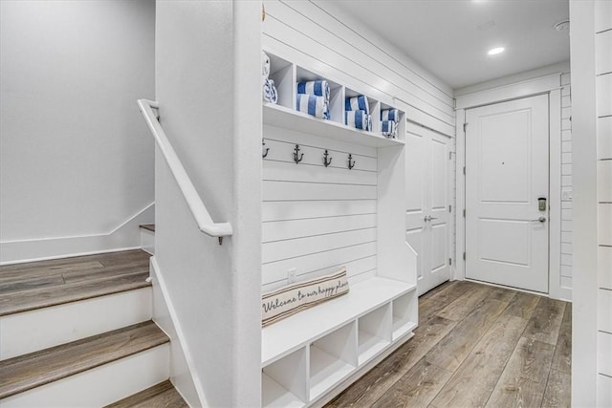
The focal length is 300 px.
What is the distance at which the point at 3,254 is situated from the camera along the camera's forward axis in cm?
200

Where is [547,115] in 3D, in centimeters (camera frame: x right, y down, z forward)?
(282, -104, 355)

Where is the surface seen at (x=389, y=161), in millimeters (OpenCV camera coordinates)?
(733, -377, 2660)

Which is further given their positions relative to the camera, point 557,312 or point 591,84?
point 557,312

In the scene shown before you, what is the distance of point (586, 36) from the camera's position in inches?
38.9

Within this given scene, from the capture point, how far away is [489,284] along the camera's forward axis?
159 inches

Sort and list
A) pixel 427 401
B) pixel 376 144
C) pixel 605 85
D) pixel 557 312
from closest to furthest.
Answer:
pixel 605 85 → pixel 427 401 → pixel 376 144 → pixel 557 312

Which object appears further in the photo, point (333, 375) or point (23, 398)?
point (333, 375)

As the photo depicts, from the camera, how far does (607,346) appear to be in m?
0.97

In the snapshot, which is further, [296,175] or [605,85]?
[296,175]

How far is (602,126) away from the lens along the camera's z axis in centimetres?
96

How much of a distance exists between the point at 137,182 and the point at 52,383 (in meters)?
1.83

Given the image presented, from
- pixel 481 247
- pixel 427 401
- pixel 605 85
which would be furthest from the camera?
pixel 481 247

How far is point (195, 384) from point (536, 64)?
4519 mm

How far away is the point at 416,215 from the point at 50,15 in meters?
3.67

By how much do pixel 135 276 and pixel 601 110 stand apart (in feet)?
7.12

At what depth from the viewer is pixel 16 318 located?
1.23 m

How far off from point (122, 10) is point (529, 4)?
3305 mm

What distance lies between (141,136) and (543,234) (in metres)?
4.47

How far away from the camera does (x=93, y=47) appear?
92.7 inches

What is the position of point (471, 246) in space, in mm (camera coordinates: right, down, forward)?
(2281, 578, 4176)

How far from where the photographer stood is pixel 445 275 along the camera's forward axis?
4117 millimetres

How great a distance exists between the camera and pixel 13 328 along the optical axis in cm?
123
